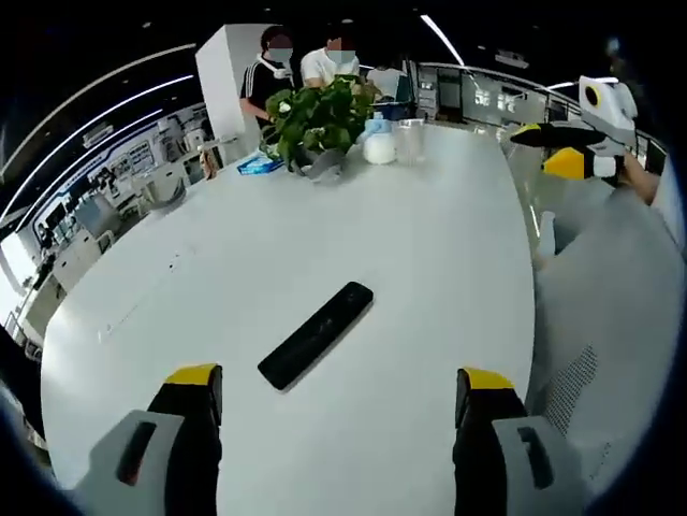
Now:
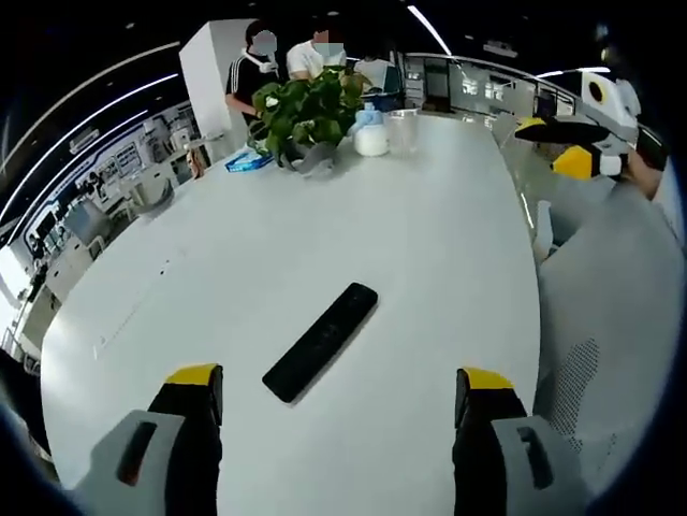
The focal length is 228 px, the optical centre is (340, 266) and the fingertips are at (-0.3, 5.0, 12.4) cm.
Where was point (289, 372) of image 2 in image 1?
[284, 360]
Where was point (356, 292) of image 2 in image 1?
[353, 290]
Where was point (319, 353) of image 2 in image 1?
[314, 344]
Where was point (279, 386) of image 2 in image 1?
[274, 372]
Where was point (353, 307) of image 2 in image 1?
[349, 304]
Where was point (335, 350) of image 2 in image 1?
[330, 342]
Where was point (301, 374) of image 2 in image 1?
[295, 362]
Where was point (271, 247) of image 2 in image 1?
[276, 247]
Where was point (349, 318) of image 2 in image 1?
[344, 313]
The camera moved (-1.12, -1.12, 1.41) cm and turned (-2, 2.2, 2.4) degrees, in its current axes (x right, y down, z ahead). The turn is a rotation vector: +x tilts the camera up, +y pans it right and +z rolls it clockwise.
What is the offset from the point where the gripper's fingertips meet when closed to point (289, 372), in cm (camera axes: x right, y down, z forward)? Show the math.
Match in image 1: (284, 360)
Lens distortion: too large to triangulate
Depth ≈ 19.3 cm
Right of the camera ≈ -4.8 cm
Down from the camera ≈ 9.9 cm
Offset = (right, down, depth) − fingertips = (-4.8, 9.9, 19.3) − (-0.3, 5.0, 12.4) = (-4.5, 4.9, 6.9) cm
Between the fingers? no
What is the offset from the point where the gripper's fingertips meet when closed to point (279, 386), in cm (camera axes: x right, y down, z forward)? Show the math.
Match in image 1: (274, 372)
Lens distortion: too large to triangulate
Depth ≈ 18.3 cm
Right of the camera ≈ -5.6 cm
Down from the camera ≈ 11.0 cm
Offset = (right, down, depth) − fingertips = (-5.6, 11.0, 18.3) − (-0.3, 5.0, 12.4) = (-5.3, 6.0, 5.9) cm
Between the fingers? no
